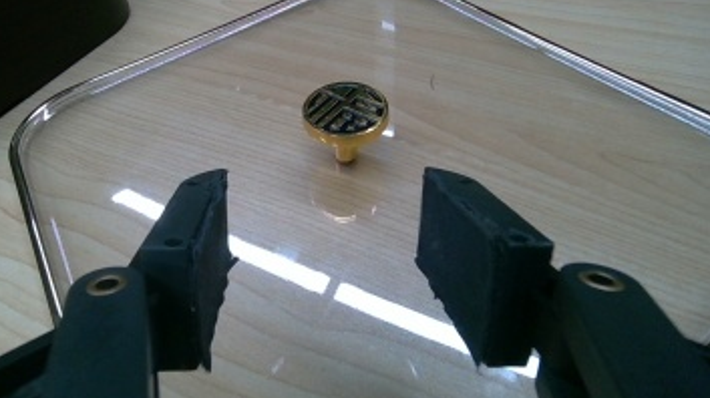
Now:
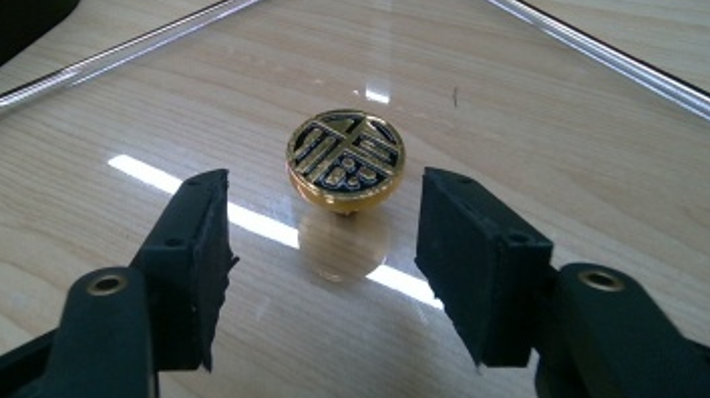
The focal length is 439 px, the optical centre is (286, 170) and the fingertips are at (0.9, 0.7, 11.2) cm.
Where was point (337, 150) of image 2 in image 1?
[338, 107]
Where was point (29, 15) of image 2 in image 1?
[90, 28]
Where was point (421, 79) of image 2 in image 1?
[405, 70]
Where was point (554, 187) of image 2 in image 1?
[506, 142]
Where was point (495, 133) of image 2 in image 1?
[462, 106]
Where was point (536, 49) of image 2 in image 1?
[496, 47]
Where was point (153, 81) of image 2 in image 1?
[192, 76]
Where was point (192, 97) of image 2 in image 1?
[223, 86]
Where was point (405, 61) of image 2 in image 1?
[392, 57]
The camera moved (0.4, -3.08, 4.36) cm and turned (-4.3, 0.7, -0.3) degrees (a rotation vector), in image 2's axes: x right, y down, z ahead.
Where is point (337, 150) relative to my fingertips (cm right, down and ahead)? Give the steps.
Match in image 1: (338, 107)
Lens distortion: small
Corrected for the turn = (338, 107) rotated by (4.3, -0.7, 0.3) degrees = (334, 73)
Shift in y = 73 - 150 = -77 px
Pixels from centre = 73 - 170 = -97 px
Depth = (focal length · move down - pixels from centre · move ahead) / shift = (439 · (-3.08) - (-97) · 4.36) / (-77) = (-1352.12 - (-422.92)) / (-77) = -929.2 / (-77) = 12.1 cm
Right of the camera = (x - centre x) · depth / focal length = (337 - 286) · 12.1 / 439 = 1.4 cm
Down from the camera = (y - centre y) · depth / focal length = (150 - 170) · 12.1 / 439 = -0.6 cm
From the fingertips = (right, down, depth) - fingertips = (1.4, -0.6, 12.1) - (0.9, 0.7, 11.2) = (0.5, -1.3, 0.9) cm
Between the fingers? maybe
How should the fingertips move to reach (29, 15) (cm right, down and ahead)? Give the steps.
Match in image 1: (90, 28)
Lens distortion: small
Corrected for the turn = (90, 28) rotated by (4.3, -0.7, 0.3) degrees = (79, -11)
Shift in x = 79 - 29 = 50 px
Pixels from centre = 79 - 286 = -207 px
Depth = (focal length · move right - pixels from centre · move ahead) / shift = (439 · 0.4 - (-207) · 4.36) / 50 = (175.6 - (-902.52)) / 50 = 1078.12 / 50 = 21.6 cm
Right of the camera ≈ -12.8 cm
Down from the camera ≈ -7.7 cm
From the fingertips = (right, down, depth) - fingertips = (-12.8, -7.7, 21.6) - (0.9, 0.7, 11.2) = (-13.7, -8.4, 10.4) cm
Between the fingers? no
